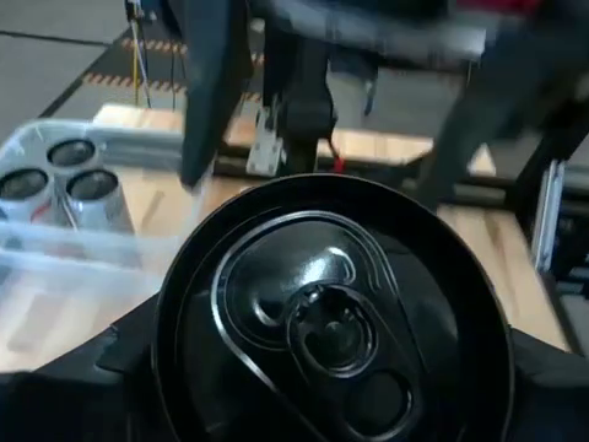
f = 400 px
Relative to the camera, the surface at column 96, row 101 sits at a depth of 237.0 centimetres.
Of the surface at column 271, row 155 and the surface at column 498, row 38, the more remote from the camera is the surface at column 271, row 155.
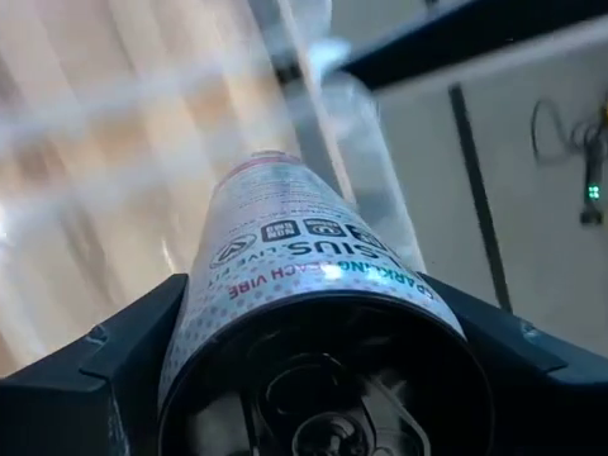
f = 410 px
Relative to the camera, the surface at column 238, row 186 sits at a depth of 13.4 centimetres.
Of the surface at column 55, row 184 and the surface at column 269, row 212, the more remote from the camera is the surface at column 55, row 184.
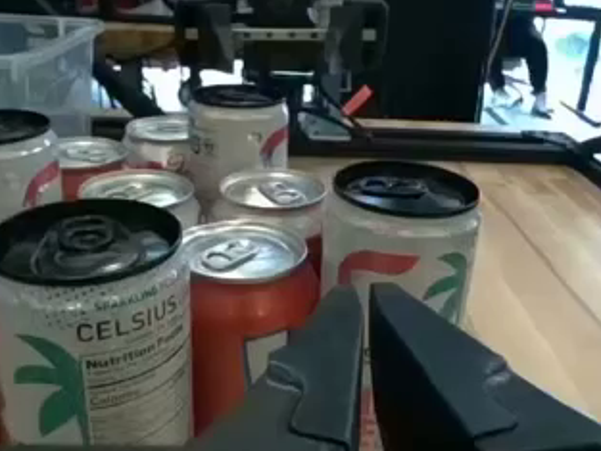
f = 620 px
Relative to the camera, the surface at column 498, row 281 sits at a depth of 50.0 centimetres.
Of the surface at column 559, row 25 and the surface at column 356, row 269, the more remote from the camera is the surface at column 559, row 25.
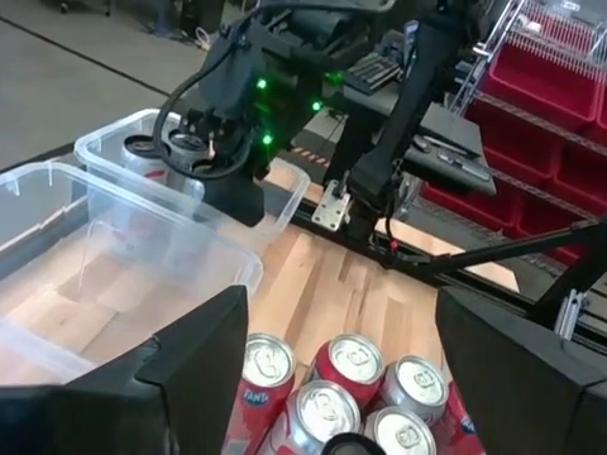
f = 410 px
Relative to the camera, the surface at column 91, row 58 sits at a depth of 338.1 centimetres.
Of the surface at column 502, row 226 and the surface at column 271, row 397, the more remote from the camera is the surface at column 502, row 226.
